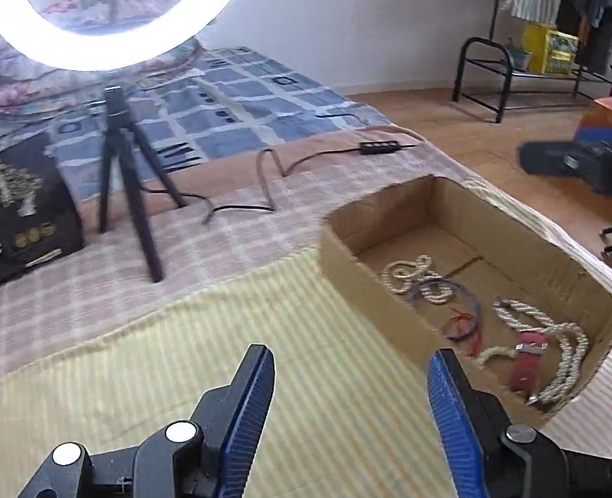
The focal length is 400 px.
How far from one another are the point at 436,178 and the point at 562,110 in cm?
225.6

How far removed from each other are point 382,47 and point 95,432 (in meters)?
1.978

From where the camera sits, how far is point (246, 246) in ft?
1.410

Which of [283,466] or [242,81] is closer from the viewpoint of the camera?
[283,466]

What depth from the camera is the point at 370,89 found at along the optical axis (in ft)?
6.223

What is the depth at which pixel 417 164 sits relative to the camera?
580 millimetres

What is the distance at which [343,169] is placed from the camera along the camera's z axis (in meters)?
0.561

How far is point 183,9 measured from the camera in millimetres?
303

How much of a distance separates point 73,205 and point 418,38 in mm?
1942

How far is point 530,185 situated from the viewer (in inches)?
47.88

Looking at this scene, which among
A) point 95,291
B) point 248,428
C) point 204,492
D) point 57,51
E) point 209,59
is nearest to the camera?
point 204,492

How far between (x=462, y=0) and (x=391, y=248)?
6.719 ft

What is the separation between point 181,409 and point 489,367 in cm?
24.9

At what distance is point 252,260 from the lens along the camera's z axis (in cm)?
41.0

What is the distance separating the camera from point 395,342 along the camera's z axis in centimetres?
32.0

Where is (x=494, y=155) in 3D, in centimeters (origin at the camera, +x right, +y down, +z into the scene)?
(72.2, -36.6, 138.6)

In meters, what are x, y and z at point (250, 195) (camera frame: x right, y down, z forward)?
(-0.073, -0.069, 0.509)

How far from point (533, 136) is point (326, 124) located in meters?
1.346

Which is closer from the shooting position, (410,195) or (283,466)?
(283,466)

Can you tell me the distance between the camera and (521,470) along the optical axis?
0.060 metres

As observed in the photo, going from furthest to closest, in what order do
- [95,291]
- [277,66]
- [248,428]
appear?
[277,66] → [95,291] → [248,428]

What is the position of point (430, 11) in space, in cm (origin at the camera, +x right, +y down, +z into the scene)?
(61.3, -124.1, 173.1)
